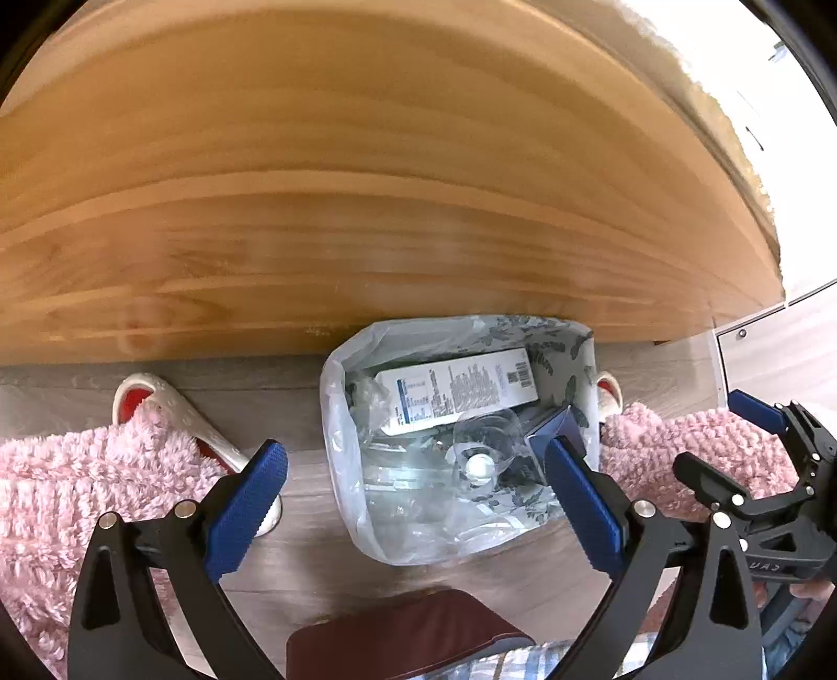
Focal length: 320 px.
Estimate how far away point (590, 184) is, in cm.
11.5
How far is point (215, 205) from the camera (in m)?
0.102
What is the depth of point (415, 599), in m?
0.359
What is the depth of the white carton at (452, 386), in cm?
35.2
